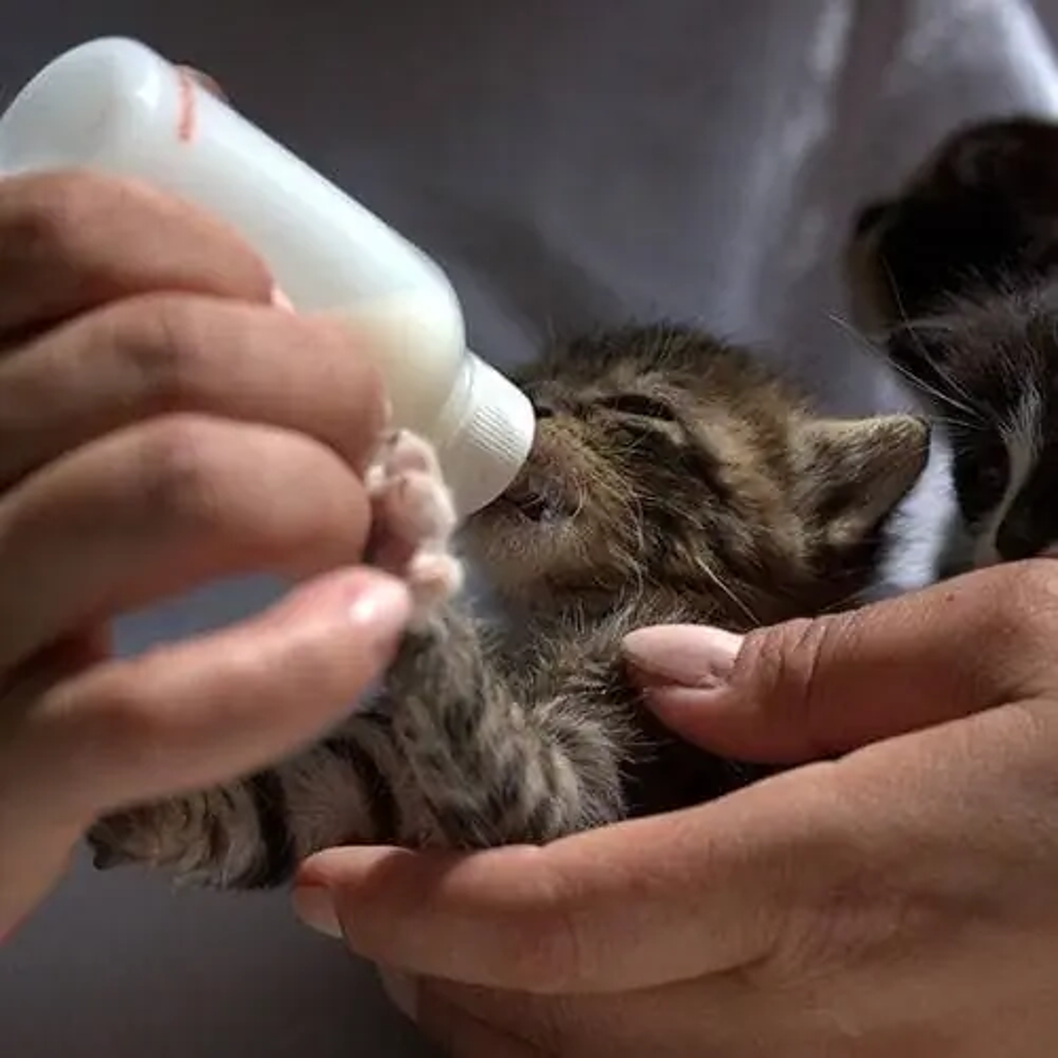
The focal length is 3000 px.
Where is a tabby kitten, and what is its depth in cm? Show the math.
Pixel: (568, 593)
Opposite edges: (219, 885), (898, 415)
Apparent span = √((898 − 219)² + (885 − 415)²) = 826 px
Real span ≈ 13.3 cm
Distance = focal length × real span ÷ apparent span = 3000 × 13.3 ÷ 826 = 48.3 cm
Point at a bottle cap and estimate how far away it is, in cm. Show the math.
Pixel: (487, 439)
Opposite edges: (468, 515), (498, 373)
Apparent span = √((498 − 468)² + (515 − 373)²) = 145 px
Real span ≈ 2.0 cm
Distance = focal length × real span ÷ apparent span = 3000 × 2.0 ÷ 145 = 41.4 cm
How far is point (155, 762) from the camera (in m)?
0.326
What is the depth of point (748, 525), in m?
0.496
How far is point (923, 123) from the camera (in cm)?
57.8
